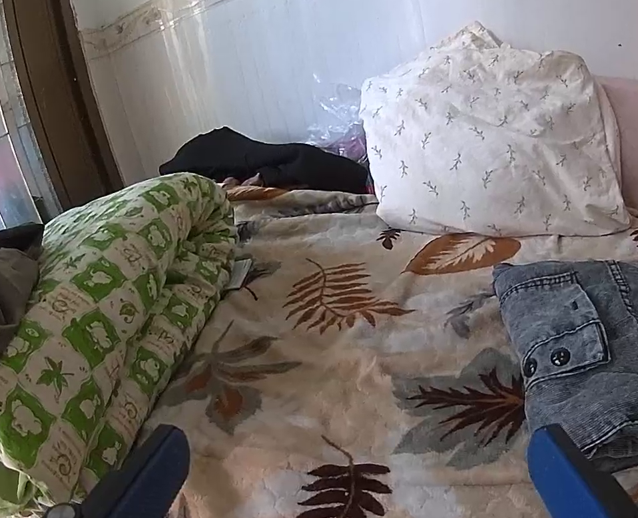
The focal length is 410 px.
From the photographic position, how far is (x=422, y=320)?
1.291 feet

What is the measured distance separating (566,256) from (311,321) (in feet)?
1.072

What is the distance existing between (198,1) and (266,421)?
100.5 centimetres

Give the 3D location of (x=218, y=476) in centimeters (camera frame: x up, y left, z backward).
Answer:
(-15.9, 7.9, -26.8)

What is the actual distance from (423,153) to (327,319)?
0.274 metres

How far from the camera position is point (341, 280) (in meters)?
0.492

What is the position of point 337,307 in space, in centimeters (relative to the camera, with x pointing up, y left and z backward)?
(-5.3, -2.0, -44.1)

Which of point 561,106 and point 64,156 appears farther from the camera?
point 64,156

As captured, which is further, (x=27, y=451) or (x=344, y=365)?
(x=344, y=365)

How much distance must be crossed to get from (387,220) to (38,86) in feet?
3.183

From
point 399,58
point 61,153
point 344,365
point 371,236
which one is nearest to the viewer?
point 344,365

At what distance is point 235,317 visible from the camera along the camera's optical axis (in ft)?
1.501

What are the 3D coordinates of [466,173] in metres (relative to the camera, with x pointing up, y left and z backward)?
(0.116, -0.191, -0.508)

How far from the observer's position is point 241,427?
1.019 ft

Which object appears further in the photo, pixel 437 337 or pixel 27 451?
pixel 437 337

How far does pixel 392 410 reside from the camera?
1.001 feet

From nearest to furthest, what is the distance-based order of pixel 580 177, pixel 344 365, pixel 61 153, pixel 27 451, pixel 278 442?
1. pixel 27 451
2. pixel 278 442
3. pixel 344 365
4. pixel 580 177
5. pixel 61 153

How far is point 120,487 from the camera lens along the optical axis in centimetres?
7.5

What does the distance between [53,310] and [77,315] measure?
0.067 ft

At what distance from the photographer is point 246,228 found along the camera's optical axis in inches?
24.76

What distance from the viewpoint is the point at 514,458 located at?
23.7 cm

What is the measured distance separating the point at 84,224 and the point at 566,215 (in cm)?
59.8

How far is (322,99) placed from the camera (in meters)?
0.915
